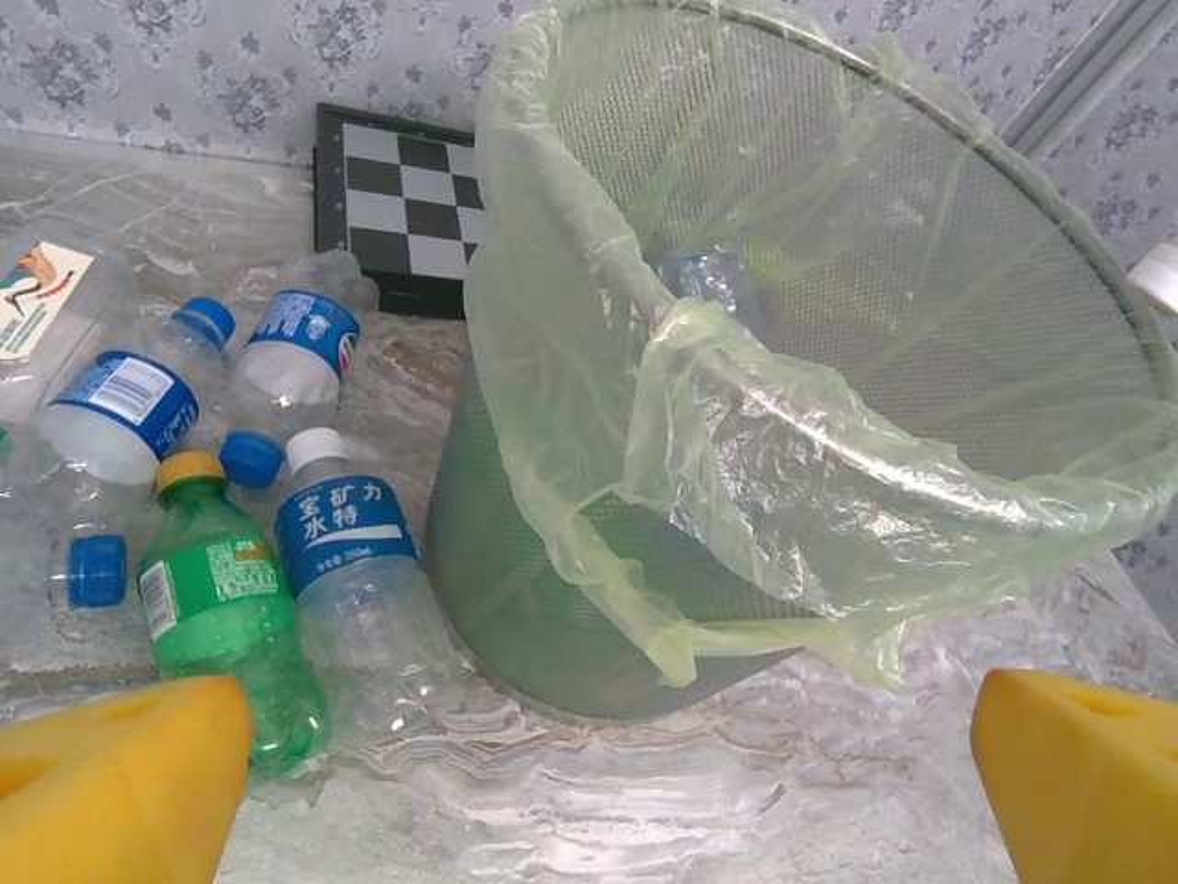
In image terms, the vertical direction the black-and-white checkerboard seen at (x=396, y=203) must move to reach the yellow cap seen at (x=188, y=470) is down.
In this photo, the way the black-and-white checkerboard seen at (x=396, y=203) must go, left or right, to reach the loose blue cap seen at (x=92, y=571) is left.
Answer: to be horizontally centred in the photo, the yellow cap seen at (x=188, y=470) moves right.
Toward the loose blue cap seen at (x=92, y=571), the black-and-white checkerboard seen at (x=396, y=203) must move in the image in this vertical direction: down.
